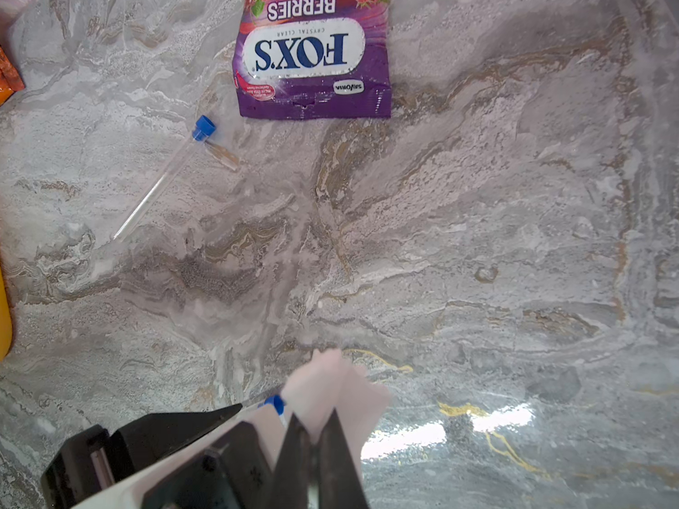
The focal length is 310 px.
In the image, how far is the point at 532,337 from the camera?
0.730 feet

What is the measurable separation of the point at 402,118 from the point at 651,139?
0.495ft

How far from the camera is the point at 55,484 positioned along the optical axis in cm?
13.4

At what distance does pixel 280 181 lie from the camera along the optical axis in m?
0.27

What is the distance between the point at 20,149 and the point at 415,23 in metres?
0.48

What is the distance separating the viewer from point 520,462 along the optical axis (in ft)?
0.73

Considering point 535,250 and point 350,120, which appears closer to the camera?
point 535,250

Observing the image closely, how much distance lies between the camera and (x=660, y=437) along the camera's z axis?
0.21 meters

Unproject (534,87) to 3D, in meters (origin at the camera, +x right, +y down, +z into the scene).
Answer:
(0.132, -0.107, 0.224)

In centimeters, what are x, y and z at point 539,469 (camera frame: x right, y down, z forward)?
(13.1, 13.3, 22.1)

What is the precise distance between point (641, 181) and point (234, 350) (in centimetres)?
31.8

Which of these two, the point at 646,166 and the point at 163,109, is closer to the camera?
the point at 646,166

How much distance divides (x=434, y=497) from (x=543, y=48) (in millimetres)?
305

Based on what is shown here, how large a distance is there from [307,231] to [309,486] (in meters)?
0.20

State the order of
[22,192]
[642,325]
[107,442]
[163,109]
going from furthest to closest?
[22,192] > [163,109] > [642,325] > [107,442]

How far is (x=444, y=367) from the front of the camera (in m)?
0.23

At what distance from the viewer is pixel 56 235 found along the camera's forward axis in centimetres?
33.5

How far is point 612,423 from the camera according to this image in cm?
21.2

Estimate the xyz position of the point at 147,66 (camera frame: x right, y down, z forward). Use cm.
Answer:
(-20.5, -18.7, 30.5)

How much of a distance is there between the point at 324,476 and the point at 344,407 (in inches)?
1.02

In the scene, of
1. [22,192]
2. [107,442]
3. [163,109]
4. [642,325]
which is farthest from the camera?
[22,192]

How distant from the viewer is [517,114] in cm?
22.6

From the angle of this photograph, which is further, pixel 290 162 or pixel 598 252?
pixel 290 162
